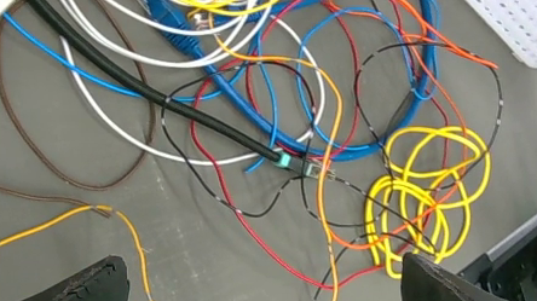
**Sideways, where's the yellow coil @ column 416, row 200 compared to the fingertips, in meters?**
0.117 right

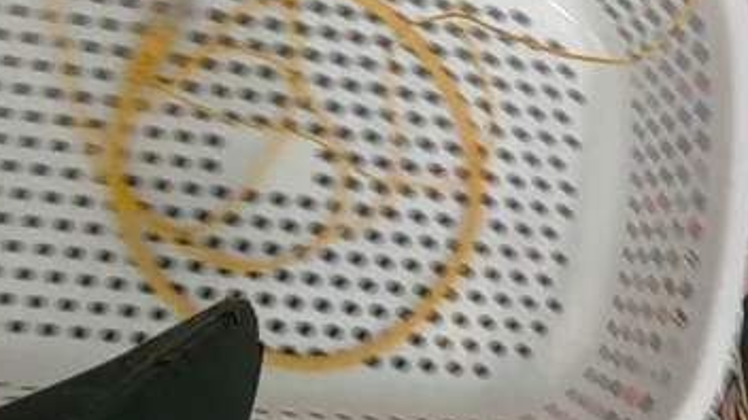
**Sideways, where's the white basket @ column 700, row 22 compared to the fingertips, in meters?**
0.078 right

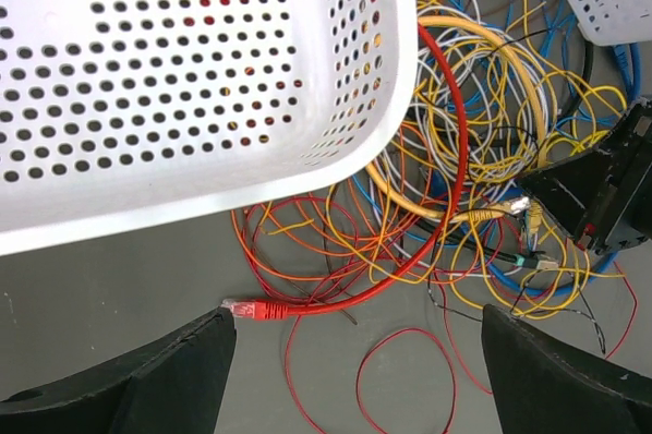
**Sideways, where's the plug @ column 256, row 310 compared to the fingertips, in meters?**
0.067 left

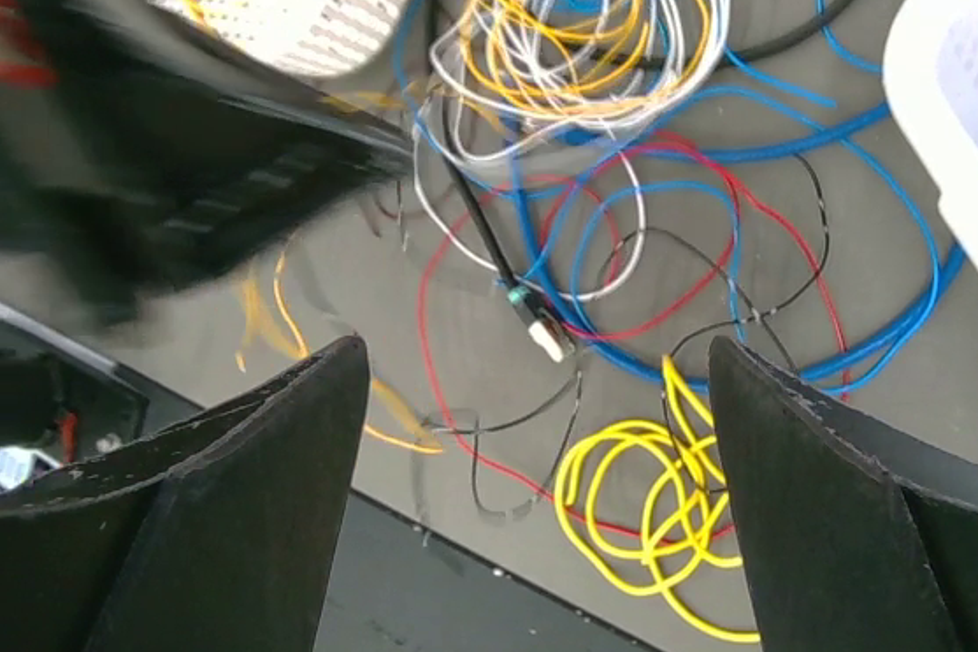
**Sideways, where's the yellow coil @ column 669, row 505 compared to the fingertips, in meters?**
0.058 right

